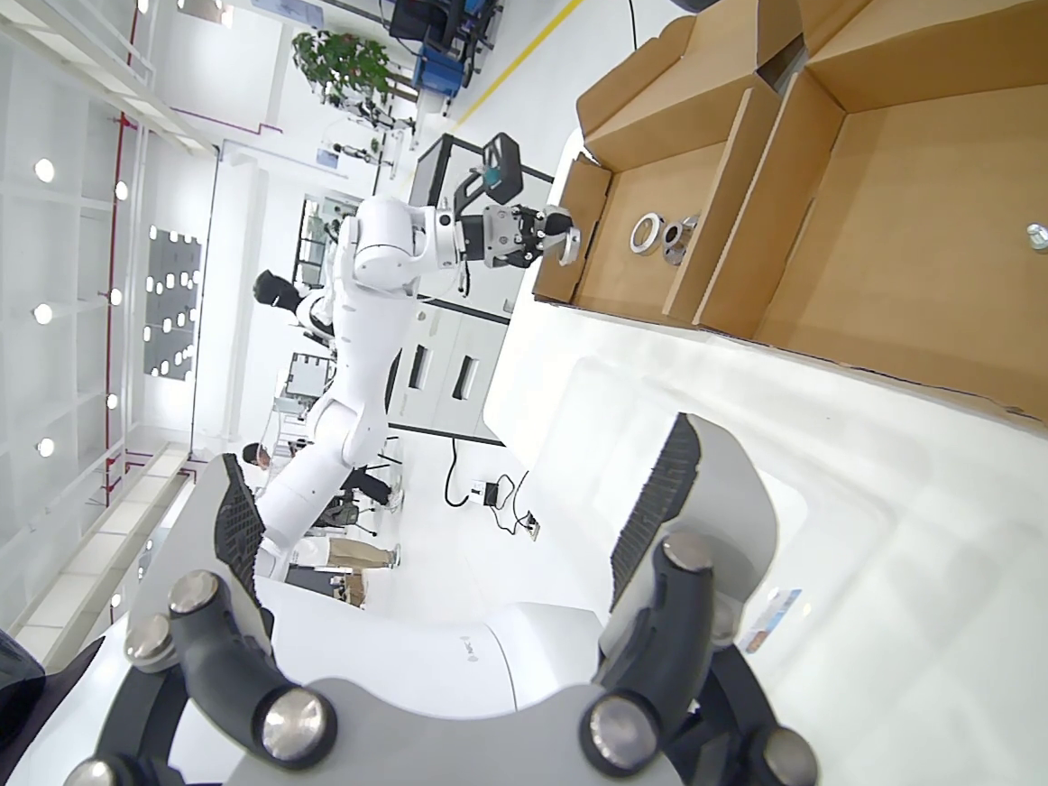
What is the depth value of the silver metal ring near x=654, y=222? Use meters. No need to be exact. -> approximately 0.52 m
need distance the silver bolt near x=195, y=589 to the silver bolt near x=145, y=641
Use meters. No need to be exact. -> approximately 0.01 m
